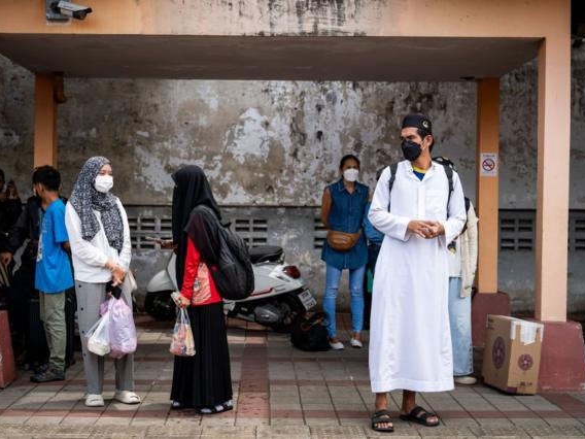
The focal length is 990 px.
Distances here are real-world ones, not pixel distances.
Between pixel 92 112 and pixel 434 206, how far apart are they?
7211 millimetres

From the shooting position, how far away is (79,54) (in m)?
9.40

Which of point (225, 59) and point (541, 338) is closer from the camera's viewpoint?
point (541, 338)

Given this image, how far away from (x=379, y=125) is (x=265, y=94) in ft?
5.16

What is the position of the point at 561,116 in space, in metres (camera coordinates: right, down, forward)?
(2.31, -0.88, 8.48)

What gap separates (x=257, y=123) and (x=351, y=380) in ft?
17.2

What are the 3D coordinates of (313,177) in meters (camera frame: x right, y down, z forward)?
(0.28, -0.55, 13.13)

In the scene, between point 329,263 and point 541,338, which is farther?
point 329,263

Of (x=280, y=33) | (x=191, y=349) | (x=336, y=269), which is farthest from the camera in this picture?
(x=336, y=269)

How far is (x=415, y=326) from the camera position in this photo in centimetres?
678

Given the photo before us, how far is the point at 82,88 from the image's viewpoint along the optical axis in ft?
42.5

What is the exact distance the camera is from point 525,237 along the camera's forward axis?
43.8 ft

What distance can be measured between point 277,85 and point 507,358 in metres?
6.08

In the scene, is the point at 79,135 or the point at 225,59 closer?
the point at 225,59

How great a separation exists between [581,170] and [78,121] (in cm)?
673

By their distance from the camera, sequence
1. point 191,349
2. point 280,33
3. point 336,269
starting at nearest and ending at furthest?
point 191,349 < point 280,33 < point 336,269

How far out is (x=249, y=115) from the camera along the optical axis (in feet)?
42.8

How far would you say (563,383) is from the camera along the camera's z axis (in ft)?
27.3

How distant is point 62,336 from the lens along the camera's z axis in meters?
8.56

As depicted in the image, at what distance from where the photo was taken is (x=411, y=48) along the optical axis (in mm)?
9054

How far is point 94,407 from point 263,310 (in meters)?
4.06

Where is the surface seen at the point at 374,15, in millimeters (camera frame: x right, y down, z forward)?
(698, -1734, 8445)

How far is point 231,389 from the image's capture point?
740 cm
